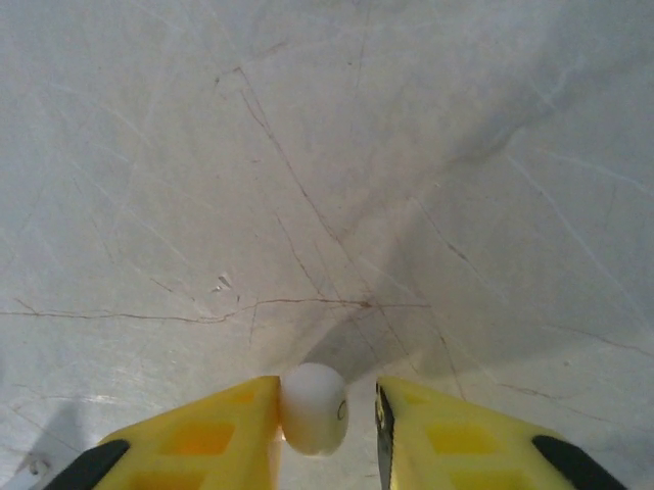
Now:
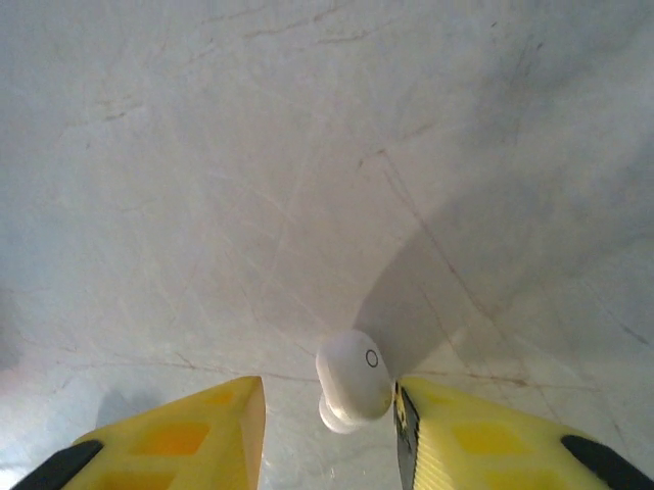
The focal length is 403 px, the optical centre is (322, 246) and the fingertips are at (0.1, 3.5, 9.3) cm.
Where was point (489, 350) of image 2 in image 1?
[338, 274]
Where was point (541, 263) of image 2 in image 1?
[382, 185]
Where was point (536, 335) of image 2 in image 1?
[378, 256]
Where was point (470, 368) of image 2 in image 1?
[321, 292]
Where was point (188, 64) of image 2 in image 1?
out of view
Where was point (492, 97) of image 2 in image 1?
[340, 17]
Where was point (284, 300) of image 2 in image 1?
[139, 232]
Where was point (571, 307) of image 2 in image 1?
[407, 228]
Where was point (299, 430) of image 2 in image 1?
[157, 373]
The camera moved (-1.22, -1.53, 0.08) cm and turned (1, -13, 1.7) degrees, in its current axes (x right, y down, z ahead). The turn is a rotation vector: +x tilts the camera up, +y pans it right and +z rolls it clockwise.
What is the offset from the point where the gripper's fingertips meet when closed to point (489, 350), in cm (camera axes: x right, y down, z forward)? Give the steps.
Same point in image 1: (338, 274)
Lens distortion: small
Without the rotation = (338, 274) rotated by (-1, 13, -1.7) degrees = (433, 280)
Shift in y = 280 - 350 = -70 px
Pixels from centre = 280 - 246 = 34 px
Depth = (focal length × move down - pixels from centre × move ahead) / shift = (403 × (-1.53) - 34 × 0.08) / (-70) = (-616.59 - 2.72) / (-70) = -619.31 / (-70) = 8.8 cm
Right of the camera = (x - centre x) × depth / focal length = (489 - 322) × 8.8 / 403 = 3.6 cm
Down from the camera = (y - centre y) × depth / focal length = (350 - 246) × 8.8 / 403 = 2.3 cm
Offset = (right, down, depth) - fingertips = (3.6, 2.3, 8.8) - (0.1, 3.5, 9.3) = (3.5, -1.2, -0.5) cm
Between the fingers? maybe
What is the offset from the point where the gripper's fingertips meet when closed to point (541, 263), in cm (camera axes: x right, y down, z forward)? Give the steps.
Same point in image 1: (382, 185)
Lens distortion: small
Without the rotation = (382, 185) rotated by (-1, 13, -1.7) degrees = (478, 185)
Shift in y = 185 - 263 = -78 px
Pixels from centre = 185 - 246 = -61 px
Depth = (focal length × move down - pixels from centre × move ahead) / shift = (403 × (-1.53) - (-61) × 0.08) / (-78) = (-616.59 - (-4.88)) / (-78) = -611.71 / (-78) = 7.8 cm
Right of the camera = (x - centre x) × depth / focal length = (541 - 322) × 7.8 / 403 = 4.2 cm
Down from the camera = (y - centre y) × depth / focal length = (263 - 246) × 7.8 / 403 = 0.3 cm
Offset = (right, down, depth) - fingertips = (4.2, 0.3, 7.8) - (0.1, 3.5, 9.3) = (4.1, -3.2, -1.5) cm
Between the fingers? no
